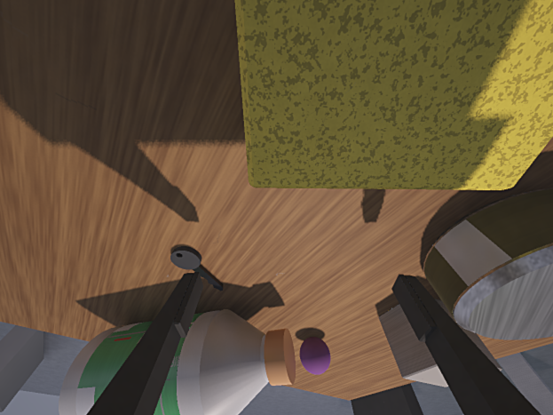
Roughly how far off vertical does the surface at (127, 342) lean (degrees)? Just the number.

11

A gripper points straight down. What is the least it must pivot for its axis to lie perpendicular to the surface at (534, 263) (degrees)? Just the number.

45

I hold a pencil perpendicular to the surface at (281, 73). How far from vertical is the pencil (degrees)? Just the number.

0

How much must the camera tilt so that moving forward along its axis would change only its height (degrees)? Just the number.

36

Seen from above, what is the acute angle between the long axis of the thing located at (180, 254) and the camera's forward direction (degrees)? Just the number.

18

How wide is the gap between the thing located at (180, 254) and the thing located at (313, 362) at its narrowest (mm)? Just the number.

98

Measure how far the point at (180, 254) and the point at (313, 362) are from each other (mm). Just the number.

145

